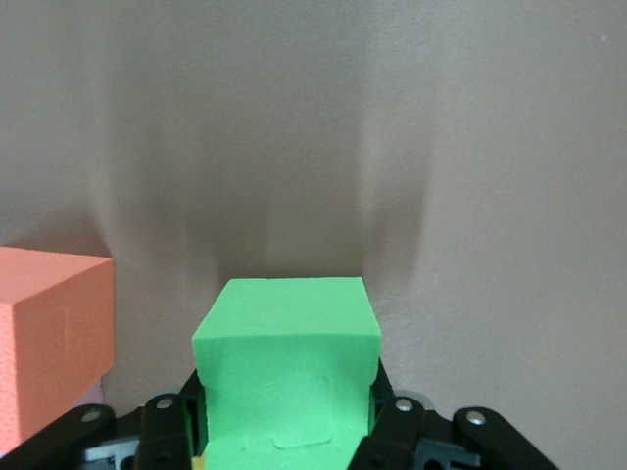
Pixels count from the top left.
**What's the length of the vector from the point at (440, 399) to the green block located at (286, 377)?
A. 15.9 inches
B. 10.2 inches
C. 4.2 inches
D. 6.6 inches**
C

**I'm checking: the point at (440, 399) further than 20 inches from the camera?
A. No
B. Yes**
A

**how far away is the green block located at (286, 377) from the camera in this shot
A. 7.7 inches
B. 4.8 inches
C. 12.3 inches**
B

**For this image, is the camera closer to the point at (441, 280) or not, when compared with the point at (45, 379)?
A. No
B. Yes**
A

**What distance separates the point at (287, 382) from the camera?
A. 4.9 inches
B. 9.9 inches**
A

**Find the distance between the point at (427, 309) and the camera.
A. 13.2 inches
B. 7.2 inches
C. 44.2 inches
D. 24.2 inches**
B

